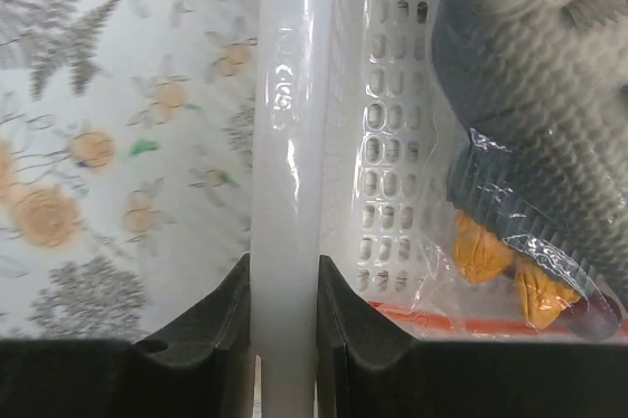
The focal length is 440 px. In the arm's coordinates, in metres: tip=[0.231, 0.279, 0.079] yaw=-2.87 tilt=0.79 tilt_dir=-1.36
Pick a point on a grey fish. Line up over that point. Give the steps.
Grey fish: at (535, 106)
Going straight down, the gripper lands at: (286, 266)
Gap right in the picture ~ 0.079 m
Gap up in the picture ~ 0.054 m
Picture right, in the arm's axes = (cos(yaw), sin(yaw)) = (cos(-2.87), sin(-2.87)) = (-0.963, -0.268)
Picture up, in the arm's axes = (-sin(yaw), cos(yaw)) = (0.268, -0.963)
Move = gap right * picture right + gap up * picture up = 0.079 * (-0.963, -0.268) + 0.054 * (0.268, -0.963) = (-0.062, -0.073) m
Target = tip + move = (0.231, 0.279) + (-0.062, -0.073) = (0.169, 0.206) m
Length of the move = sqrt((-0.062)**2 + (-0.073)**2) = 0.096 m
Lined up before moving (within 0.02 m)? 0.096 >= 0.02, so no
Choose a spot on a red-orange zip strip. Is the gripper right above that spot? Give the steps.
Red-orange zip strip: at (458, 324)
Going straight down, the gripper lands at: (286, 266)
Gap right in the picture ~ 0.087 m
Gap up in the picture ~ -0.042 m
Picture right, in the arm's axes = (cos(yaw), sin(yaw)) = (cos(-2.87), sin(-2.87)) = (-0.963, -0.268)
Picture up, in the arm's axes = (-sin(yaw), cos(yaw)) = (0.268, -0.963)
Move = gap right * picture right + gap up * picture up = 0.087 * (-0.963, -0.268) + (-0.042) * (0.268, -0.963) = (-0.095, 0.017) m
Target = tip + move = (0.231, 0.279) + (-0.095, 0.017) = (0.136, 0.296) m
Length of the move = sqrt((-0.095)**2 + 0.017**2) = 0.097 m
Lined up (within 0.02 m)? 0.097 >= 0.02, so no
